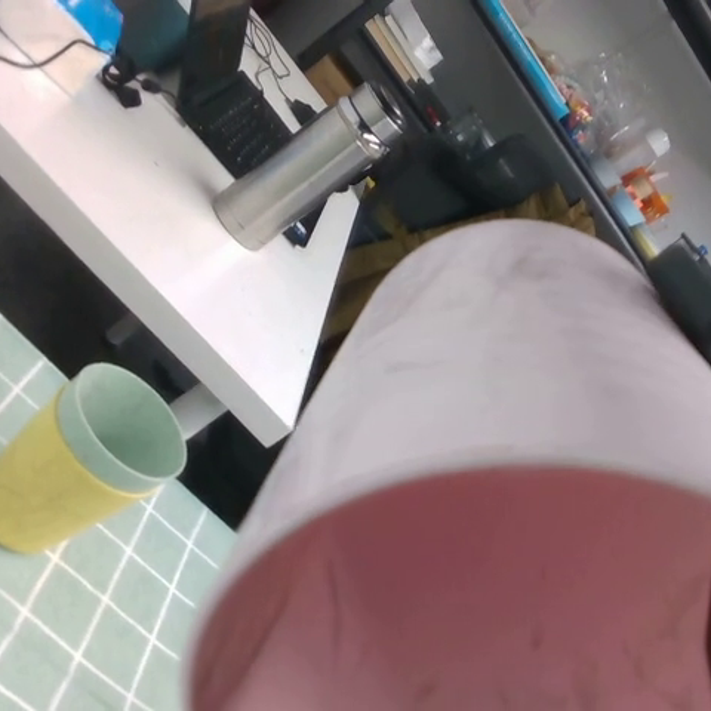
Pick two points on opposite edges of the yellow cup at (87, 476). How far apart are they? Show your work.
True size ≈ 6.8 cm
Endpoints: (36, 414), (117, 512)
Size in the image = √((117 − 36)² + (512 − 414)²) = 127 px
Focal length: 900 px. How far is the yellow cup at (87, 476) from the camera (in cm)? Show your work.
Depth = focal length × true size ÷ size in the image = 900 × 6.8 ÷ 127 = 48.2 cm
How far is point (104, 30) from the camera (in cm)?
90.0
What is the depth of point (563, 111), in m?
2.312
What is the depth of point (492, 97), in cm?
242.9
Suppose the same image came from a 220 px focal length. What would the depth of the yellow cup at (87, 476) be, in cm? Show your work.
Depth = focal length × true size ÷ size in the image = 220 × 6.8 ÷ 127 = 11.8 cm
